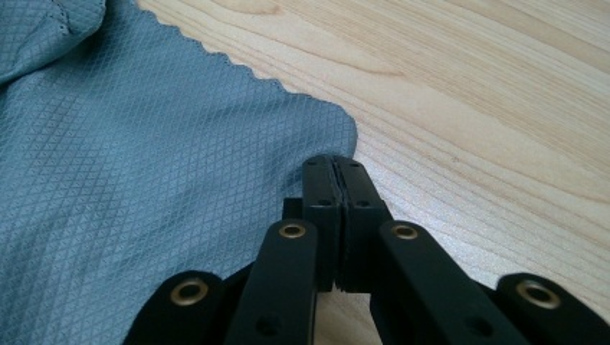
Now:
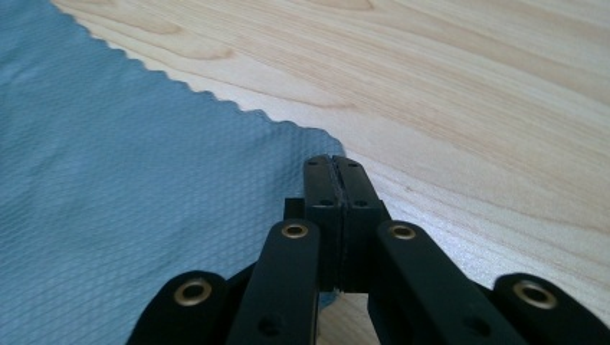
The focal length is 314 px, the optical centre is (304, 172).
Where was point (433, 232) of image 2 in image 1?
[478, 201]
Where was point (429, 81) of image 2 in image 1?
[477, 56]
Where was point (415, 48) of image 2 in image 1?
[463, 22]
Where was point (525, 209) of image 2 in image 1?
[566, 186]
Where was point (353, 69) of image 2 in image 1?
[402, 38]
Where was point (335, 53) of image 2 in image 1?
[384, 20]
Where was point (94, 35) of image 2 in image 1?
out of view
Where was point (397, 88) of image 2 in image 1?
[446, 60]
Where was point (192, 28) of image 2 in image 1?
out of view
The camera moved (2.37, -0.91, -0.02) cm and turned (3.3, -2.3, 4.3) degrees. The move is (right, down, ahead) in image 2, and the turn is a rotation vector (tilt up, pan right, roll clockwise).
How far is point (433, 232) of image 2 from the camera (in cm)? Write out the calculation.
In image 1: (478, 201)
Lens distortion: small
Corrected for the turn = (478, 201) rotated by (-3.3, 2.3, -4.3) degrees = (498, 206)
Disparity in x = 498 - 433 = 65 px
Pixels from centre = 498 - 304 = 194 px
Depth = (focal length · move right - pixels from centre · move ahead) / disparity = (314 · 2.37 - 194 · (-0.02)) / 65 = (744.18 - (-3.88)) / 65 = 748.06 / 65 = 11.5 cm
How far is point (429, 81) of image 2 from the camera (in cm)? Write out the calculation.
In image 1: (477, 56)
Lens distortion: small
Corrected for the turn = (477, 56) rotated by (-3.3, 2.3, -4.3) degrees = (481, 61)
Disparity in x = 481 - 429 = 52 px
Pixels from centre = 481 - 304 = 177 px
Depth = (focal length · move right - pixels from centre · move ahead) / disparity = (314 · 2.37 - 177 · (-0.02)) / 52 = (744.18 - (-3.54)) / 52 = 747.72 / 52 = 14.4 cm
